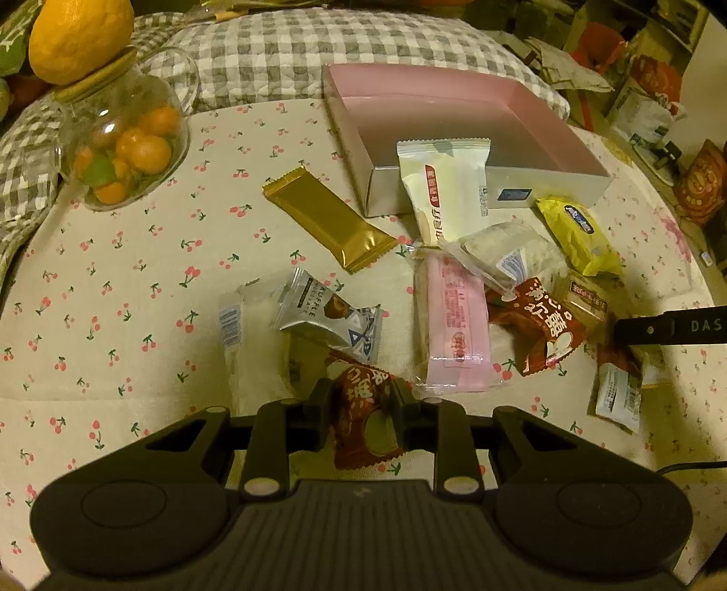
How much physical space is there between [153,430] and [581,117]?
5.738 feet

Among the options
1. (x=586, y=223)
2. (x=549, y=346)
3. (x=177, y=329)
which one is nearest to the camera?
(x=549, y=346)

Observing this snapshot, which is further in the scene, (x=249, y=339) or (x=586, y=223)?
(x=586, y=223)

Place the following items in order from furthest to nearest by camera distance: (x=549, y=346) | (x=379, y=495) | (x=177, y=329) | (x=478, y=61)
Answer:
(x=478, y=61), (x=177, y=329), (x=549, y=346), (x=379, y=495)

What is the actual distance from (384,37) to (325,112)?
0.461 ft

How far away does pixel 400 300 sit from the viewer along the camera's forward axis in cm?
21.9

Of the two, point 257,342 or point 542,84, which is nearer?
point 257,342

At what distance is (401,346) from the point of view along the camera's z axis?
204 millimetres

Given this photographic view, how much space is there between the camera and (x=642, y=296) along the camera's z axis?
241 mm

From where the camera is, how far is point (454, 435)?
8.1 cm

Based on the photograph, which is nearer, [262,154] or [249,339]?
[249,339]

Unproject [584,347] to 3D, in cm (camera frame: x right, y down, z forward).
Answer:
(16.5, 2.9, 20.9)

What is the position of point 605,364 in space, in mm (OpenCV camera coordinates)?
(173, 40, 191)

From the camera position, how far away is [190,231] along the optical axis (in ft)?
0.78

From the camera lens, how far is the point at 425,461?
0.17 m

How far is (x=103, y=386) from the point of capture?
173 mm

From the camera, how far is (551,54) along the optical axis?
2.811 feet

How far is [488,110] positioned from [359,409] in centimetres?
40.7

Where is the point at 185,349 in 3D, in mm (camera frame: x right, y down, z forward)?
(-111, 26, 192)

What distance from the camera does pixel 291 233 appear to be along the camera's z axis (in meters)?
0.24

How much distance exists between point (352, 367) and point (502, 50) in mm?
497

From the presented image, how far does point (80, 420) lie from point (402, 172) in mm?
276

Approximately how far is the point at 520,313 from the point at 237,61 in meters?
0.38
